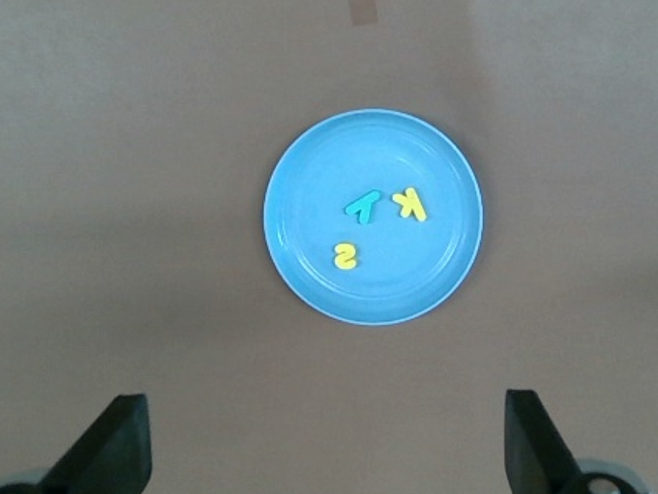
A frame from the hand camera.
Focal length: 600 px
Prompt: Up or down in the image to point at the blue plate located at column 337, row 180? Tell me briefly.
Response: Up, in the camera frame.

Prompt: Along the gripper's pointing direction, would the blue plate lie beyond a 10 inches advance? Answer yes or no.
Response: Yes.

